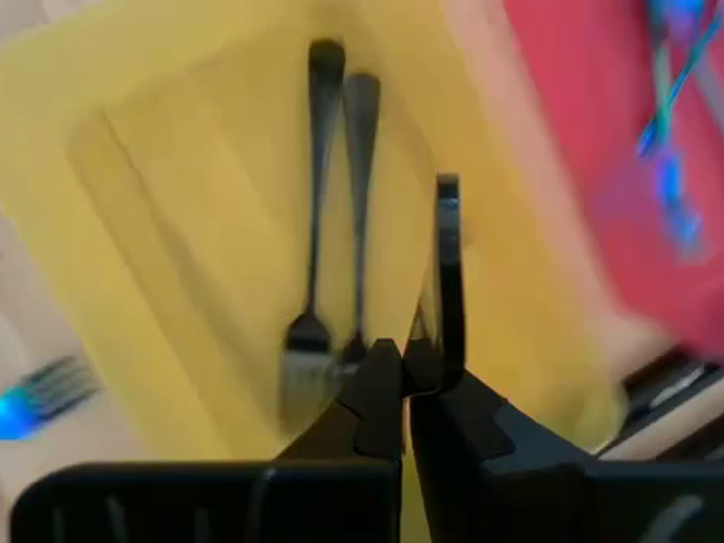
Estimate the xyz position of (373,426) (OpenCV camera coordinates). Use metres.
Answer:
(0.002, 0.021, 0.066)

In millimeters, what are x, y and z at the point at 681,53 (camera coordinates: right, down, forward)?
(180, -123, 273)

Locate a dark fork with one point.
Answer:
(445, 272)

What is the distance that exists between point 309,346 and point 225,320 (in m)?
0.046

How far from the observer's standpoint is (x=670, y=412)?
28.4cm

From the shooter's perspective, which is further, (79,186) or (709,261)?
(709,261)

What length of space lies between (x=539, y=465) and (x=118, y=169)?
24.5cm

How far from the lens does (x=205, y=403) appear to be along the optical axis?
253mm

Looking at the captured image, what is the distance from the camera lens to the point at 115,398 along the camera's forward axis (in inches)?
9.76

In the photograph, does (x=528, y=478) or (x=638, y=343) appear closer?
(x=528, y=478)

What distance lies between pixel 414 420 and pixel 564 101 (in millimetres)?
243

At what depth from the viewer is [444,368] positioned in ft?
0.253

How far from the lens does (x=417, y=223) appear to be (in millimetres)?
265

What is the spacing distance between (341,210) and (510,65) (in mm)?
123

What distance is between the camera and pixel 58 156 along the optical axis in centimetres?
23.9

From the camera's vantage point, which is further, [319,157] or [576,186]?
[576,186]

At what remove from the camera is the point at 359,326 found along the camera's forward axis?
261mm

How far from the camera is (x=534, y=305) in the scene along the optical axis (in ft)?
0.907
